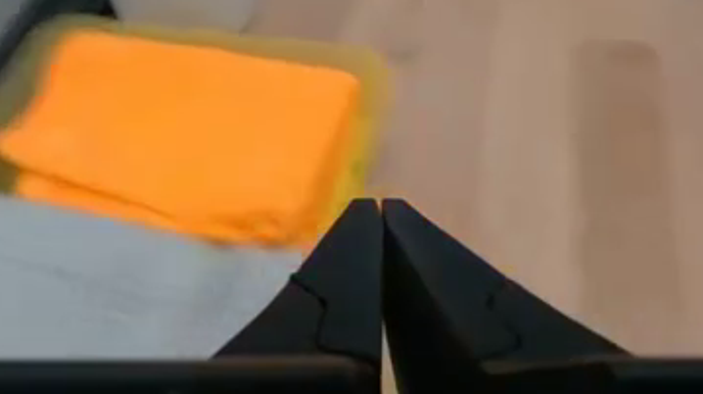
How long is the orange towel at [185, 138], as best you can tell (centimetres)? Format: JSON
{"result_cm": 15.3}
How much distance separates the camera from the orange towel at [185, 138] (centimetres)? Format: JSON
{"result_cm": 29.2}
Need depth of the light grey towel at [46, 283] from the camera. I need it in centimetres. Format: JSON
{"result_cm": 25.0}
